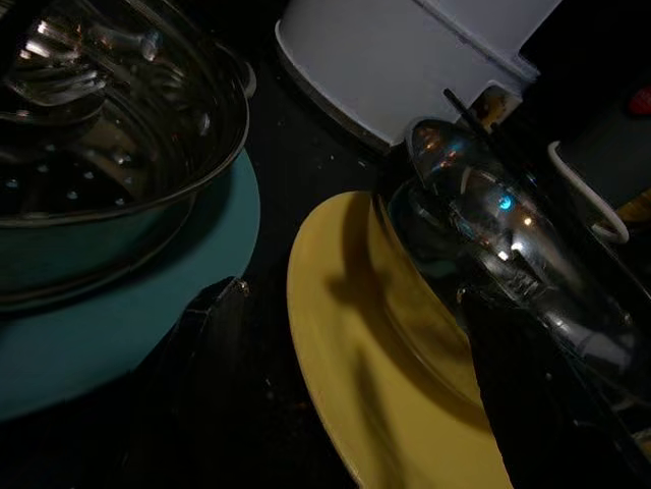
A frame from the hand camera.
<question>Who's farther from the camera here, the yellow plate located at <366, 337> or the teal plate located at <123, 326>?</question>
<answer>yellow plate</answer>
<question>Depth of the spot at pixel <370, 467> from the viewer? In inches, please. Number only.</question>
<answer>5.3</answer>
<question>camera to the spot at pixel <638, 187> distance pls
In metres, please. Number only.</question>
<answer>0.500</answer>
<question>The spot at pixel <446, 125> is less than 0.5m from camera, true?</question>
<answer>yes</answer>
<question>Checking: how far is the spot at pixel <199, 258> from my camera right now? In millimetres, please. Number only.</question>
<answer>154</answer>
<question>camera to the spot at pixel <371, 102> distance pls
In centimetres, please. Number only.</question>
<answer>33.5</answer>
